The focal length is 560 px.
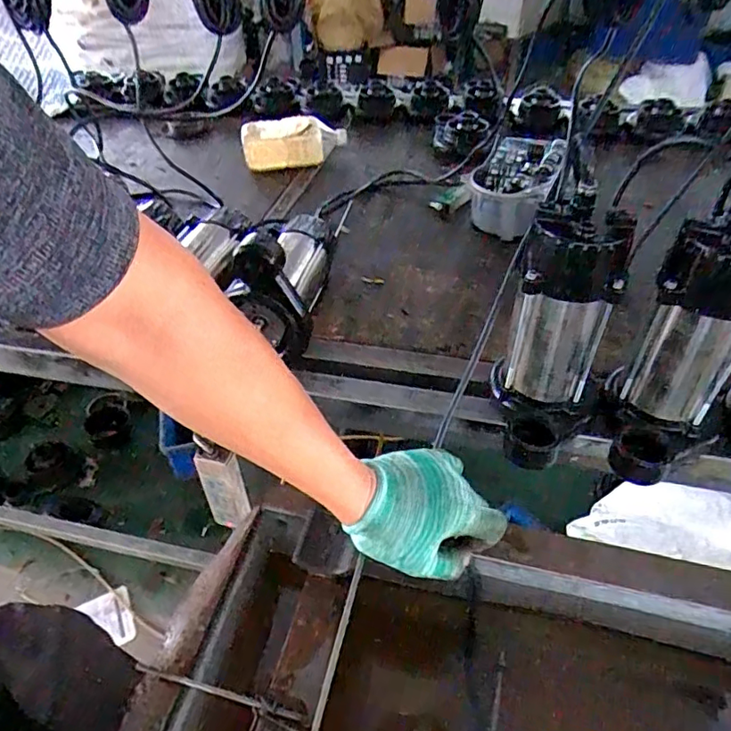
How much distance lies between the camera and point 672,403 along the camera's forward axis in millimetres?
570

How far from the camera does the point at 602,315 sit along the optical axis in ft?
1.664

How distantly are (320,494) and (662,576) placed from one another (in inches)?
12.58

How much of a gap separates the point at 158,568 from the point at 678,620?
3.818 feet

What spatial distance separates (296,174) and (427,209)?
0.275 metres

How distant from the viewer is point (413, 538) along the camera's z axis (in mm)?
467

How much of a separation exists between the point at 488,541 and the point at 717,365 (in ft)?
0.897

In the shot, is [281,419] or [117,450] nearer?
[281,419]

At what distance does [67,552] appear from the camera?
1.362 metres

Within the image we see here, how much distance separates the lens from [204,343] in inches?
13.64

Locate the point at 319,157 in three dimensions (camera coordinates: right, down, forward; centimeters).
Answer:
(-9.0, -40.9, 109.3)

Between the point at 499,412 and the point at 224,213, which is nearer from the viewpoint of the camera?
the point at 499,412

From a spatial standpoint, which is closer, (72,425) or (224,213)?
(224,213)

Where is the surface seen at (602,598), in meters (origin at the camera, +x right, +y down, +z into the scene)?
(0.220, 0.217, 0.518)

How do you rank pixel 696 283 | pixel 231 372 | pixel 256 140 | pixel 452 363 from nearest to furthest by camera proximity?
pixel 231 372, pixel 696 283, pixel 452 363, pixel 256 140

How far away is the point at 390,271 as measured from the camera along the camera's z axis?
0.870 metres

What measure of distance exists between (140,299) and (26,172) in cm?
8.7

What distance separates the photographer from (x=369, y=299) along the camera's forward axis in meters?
0.821

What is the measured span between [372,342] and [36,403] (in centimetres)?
132.8

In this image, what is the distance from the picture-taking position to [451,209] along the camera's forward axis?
40.11 inches

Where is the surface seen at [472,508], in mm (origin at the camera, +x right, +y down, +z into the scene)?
(92, 123, 477)

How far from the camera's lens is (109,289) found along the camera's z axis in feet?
0.982

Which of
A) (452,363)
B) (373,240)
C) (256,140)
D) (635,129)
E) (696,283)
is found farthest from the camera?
(635,129)
